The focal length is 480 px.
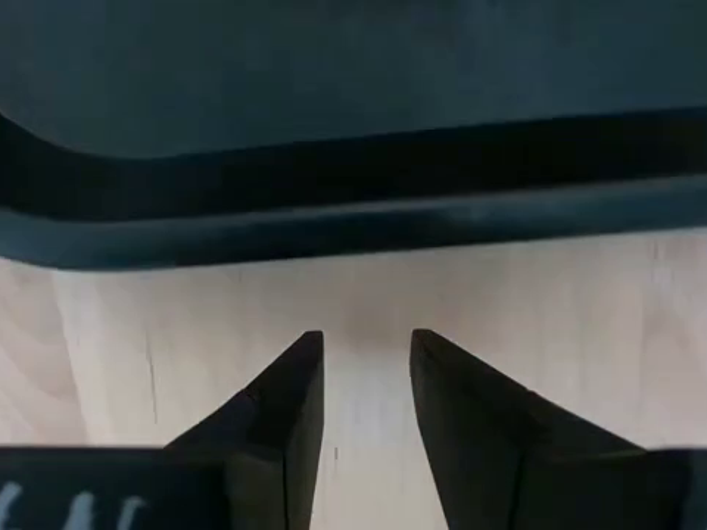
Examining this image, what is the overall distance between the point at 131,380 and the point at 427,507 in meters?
0.085

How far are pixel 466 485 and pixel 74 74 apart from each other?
4.49 inches

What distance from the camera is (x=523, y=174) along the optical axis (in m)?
0.095

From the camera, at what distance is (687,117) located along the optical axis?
101 millimetres

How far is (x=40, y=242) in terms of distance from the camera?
9.1 cm

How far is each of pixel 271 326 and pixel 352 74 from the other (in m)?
0.060

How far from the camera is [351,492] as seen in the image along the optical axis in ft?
0.410

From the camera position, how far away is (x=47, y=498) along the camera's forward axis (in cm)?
3.4

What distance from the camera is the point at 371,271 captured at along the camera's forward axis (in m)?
0.110

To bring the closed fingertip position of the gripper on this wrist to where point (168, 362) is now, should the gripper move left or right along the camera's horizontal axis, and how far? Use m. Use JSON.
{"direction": "left", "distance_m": 0.050}

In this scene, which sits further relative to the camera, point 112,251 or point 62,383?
point 62,383

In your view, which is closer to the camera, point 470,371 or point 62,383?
point 470,371

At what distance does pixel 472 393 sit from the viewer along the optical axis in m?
0.073

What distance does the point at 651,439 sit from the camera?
0.393ft

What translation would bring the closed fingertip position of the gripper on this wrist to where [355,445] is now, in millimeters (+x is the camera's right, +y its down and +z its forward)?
(-2, 27, 12)

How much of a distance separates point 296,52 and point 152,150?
0.128ft

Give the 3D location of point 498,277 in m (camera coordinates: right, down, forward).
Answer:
(0.033, 0.003, 0.111)

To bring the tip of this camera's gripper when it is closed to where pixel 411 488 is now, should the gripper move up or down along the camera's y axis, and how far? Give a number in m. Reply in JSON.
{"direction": "down", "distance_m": 0.039}

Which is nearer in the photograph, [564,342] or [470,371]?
[470,371]

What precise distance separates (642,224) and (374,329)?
2.32 inches

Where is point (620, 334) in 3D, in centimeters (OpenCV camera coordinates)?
(6.2, 1.6, 11.4)

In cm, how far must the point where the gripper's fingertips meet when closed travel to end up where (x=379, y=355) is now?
0.8

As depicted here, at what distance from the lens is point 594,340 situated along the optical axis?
114mm

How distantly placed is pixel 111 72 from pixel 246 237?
1.98 inches

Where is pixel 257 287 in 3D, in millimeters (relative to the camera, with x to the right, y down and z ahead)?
(-23, 5, 112)
